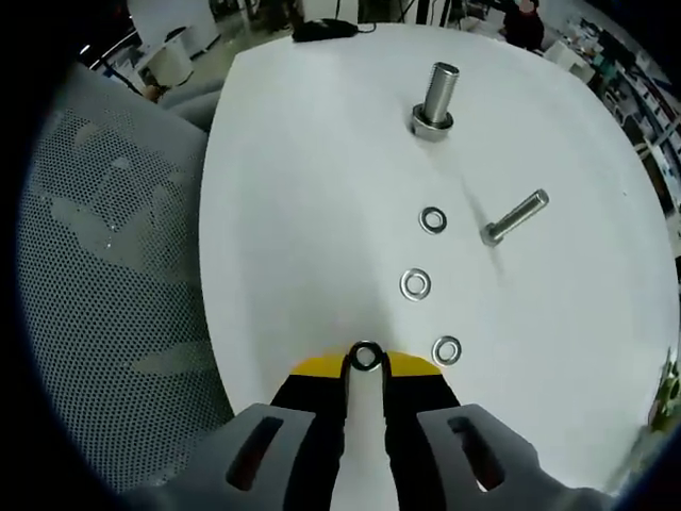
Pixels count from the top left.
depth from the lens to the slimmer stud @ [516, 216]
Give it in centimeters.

Approx. 10.4 cm.

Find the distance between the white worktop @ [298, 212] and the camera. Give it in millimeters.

Approx. 145 mm.

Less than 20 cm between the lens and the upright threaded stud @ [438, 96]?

Yes.

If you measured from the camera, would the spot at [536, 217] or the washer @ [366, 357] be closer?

The washer @ [366, 357].

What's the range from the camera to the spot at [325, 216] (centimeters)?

Approx. 14.4 cm.

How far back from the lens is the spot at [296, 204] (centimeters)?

Approx. 14.7 cm.

